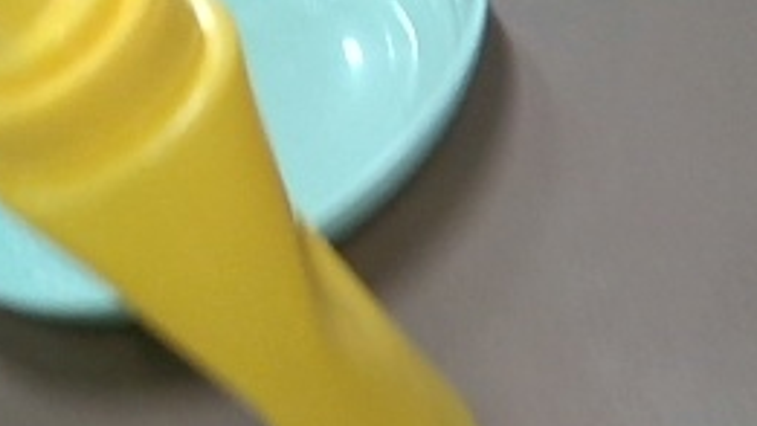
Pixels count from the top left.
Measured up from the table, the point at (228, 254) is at 12.0 cm.
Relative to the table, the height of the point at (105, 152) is 14.3 cm.
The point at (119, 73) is 15.1 cm above the table.
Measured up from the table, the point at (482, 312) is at 0.0 cm.
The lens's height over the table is 22.7 cm.
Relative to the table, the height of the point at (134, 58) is 15.1 cm.
